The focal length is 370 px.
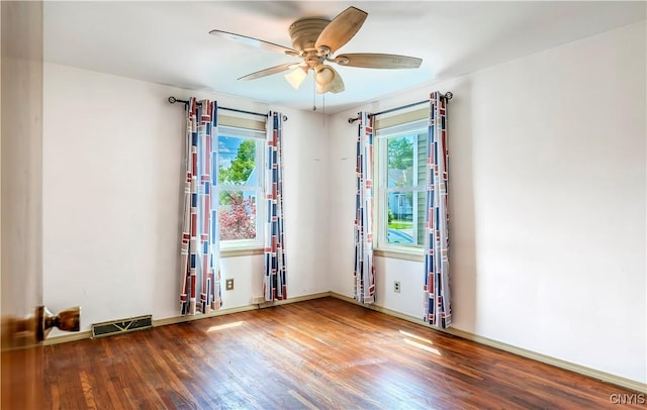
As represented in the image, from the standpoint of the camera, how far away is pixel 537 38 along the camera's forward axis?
2.59 m

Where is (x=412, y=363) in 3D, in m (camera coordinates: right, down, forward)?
(0.68, 1.21, 2.79)

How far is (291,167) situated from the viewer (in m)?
4.56

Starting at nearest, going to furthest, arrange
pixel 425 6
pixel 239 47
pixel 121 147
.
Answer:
pixel 425 6 < pixel 239 47 < pixel 121 147

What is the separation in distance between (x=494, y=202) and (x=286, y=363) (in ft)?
7.09

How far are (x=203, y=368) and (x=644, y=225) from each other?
315 cm

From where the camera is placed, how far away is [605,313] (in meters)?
2.50

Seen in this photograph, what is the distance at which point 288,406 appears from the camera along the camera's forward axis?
2184 millimetres

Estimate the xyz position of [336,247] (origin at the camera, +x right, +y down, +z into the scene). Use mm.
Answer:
(166, 563, 4789)

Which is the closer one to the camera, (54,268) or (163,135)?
(54,268)

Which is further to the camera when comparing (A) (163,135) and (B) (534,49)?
(A) (163,135)

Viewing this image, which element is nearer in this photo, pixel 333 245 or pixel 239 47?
pixel 239 47

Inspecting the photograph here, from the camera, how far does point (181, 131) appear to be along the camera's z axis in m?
3.75

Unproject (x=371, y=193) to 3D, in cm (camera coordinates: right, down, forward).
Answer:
(55, -13, 418)

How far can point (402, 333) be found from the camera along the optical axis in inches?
135

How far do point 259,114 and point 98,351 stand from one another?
2790 millimetres

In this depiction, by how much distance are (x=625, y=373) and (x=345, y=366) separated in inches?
73.2

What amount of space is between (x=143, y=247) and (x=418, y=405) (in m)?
2.78

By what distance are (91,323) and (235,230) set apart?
161 cm

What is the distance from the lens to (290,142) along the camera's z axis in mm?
4551

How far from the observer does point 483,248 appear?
3197mm

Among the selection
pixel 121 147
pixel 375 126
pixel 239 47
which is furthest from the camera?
pixel 375 126

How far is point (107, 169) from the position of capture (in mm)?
3336
